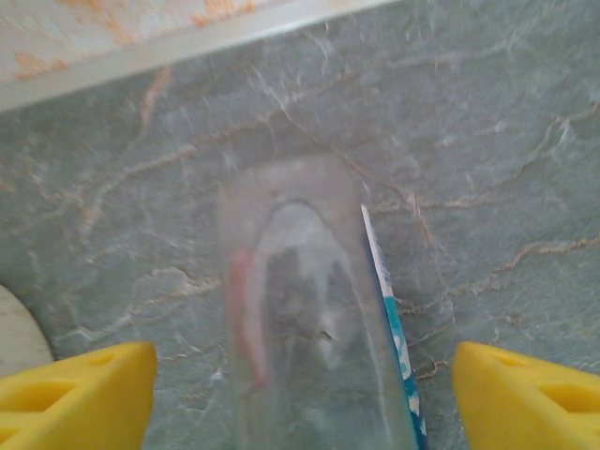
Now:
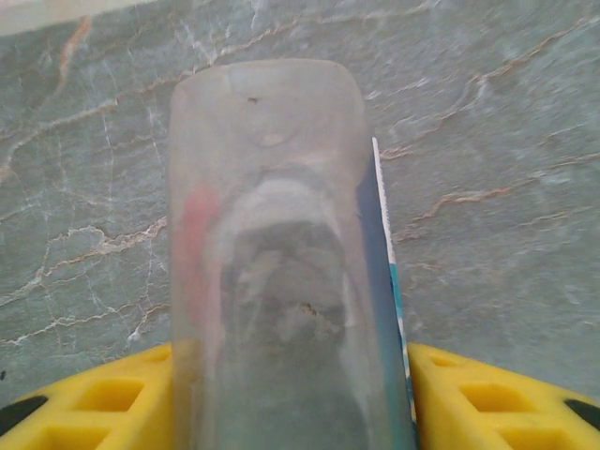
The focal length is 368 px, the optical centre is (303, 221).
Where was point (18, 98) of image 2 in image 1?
[106, 144]
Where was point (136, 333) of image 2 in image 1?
[218, 373]
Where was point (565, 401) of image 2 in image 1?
on the gripper
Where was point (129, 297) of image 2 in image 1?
[212, 338]
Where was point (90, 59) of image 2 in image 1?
[169, 106]
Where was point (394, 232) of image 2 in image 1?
[474, 282]
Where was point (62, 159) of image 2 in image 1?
[145, 203]
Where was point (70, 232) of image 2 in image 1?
[155, 272]
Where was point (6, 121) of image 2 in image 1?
[95, 166]
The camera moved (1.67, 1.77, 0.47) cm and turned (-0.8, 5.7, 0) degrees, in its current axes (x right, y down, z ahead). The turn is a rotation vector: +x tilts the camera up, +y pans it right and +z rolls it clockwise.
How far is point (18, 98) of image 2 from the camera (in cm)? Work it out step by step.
In image 1: (106, 144)
Lens distortion: small
Corrected for the turn = (106, 144) rotated by (0.8, -5.7, 0) degrees = (55, 134)
Disparity in x = 55 - 18 = 37 px
Pixels from centre = 55 - 303 = -248 px
Depth = (focal length * move right - pixels from centre * move ahead) / disparity = (368 * 1.67 - (-248) * 0.47) / 37 = (614.56 - (-116.56)) / 37 = 731.12 / 37 = 19.8 cm
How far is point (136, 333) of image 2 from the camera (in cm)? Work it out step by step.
In image 1: (218, 373)
Lens distortion: small
Corrected for the turn = (218, 373) rotated by (0.8, -5.7, 0) degrees = (179, 371)
Disparity in x = 179 - 136 = 43 px
Pixels from centre = 179 - 303 = -124 px
Depth = (focal length * move right - pixels from centre * move ahead) / disparity = (368 * 1.67 - (-124) * 0.47) / 43 = (614.56 - (-58.28)) / 43 = 672.84 / 43 = 15.6 cm
